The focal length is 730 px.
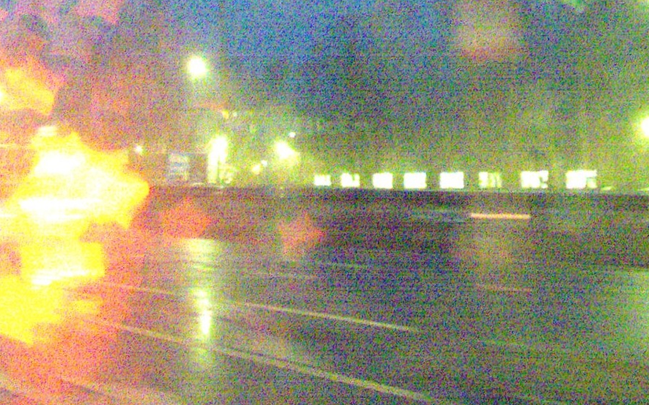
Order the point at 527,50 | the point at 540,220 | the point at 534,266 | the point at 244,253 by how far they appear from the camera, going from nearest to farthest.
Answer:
the point at 534,266 → the point at 244,253 → the point at 540,220 → the point at 527,50

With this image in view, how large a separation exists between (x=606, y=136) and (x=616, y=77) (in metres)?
3.56

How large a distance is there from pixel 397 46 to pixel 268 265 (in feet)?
158

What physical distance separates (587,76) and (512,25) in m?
7.43

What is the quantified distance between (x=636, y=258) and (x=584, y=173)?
145ft

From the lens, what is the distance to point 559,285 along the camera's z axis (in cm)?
969

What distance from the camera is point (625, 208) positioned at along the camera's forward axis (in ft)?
50.6

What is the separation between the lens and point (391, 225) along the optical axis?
15.7 metres

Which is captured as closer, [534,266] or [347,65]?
[534,266]

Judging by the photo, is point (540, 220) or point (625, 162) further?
point (625, 162)

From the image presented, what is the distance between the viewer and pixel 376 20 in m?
51.2

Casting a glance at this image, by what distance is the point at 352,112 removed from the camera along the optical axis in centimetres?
5492

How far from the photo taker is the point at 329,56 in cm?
5587

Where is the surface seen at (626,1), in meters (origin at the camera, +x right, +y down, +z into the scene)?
(19.85, -12.83, 47.22)

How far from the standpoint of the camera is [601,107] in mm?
45846

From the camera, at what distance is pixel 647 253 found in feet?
38.1

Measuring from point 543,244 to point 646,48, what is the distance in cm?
3543

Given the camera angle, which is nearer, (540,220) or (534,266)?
(534,266)

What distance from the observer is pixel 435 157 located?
50.9 meters

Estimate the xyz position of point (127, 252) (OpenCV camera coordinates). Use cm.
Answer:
(-410, 100, 1536)

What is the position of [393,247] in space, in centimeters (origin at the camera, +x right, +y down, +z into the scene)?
(137, 86, 1445)

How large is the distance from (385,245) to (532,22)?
38.2 m

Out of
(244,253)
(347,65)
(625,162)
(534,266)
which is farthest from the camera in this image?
(347,65)
